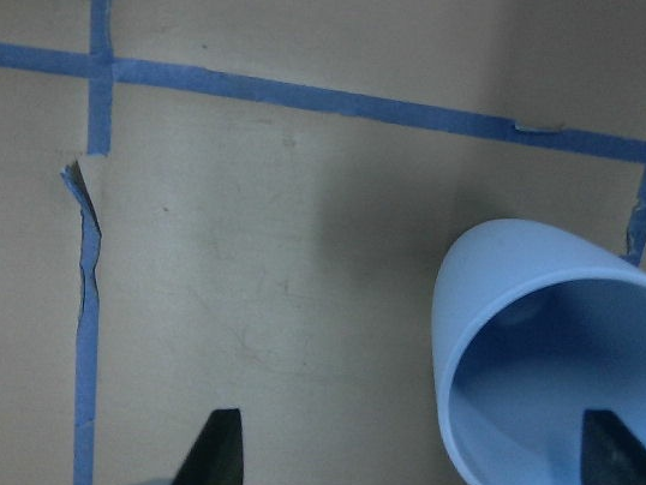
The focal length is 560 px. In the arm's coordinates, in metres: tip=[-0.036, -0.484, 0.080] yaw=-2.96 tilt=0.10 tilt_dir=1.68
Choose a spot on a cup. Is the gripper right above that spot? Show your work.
Cup: pixel (551, 329)
Spot straight below the gripper: (394, 302)
Offset right in the image ≈ 0.068 m
Offset up in the image ≈ -0.008 m
Image right, in the arm's axes = (cos(yaw), sin(yaw)) = (cos(-2.96), sin(-2.96)) = (-0.984, -0.181)
Image up, in the arm's axes = (-sin(yaw), cos(yaw)) = (0.181, -0.984)
Move = offset right × image right + offset up × image up = 0.068 × (-0.984, -0.181) + (-0.008) × (0.181, -0.984) = (-0.068, -0.004) m
New position = tip + move = (-0.036, -0.484) + (-0.068, -0.004) = (-0.104, -0.488) m
Distance to move = √((-0.068)² + (-0.004)²) = 0.068 m
Lined up (within 0.02 m)? 0.068 ≥ 0.02, so no
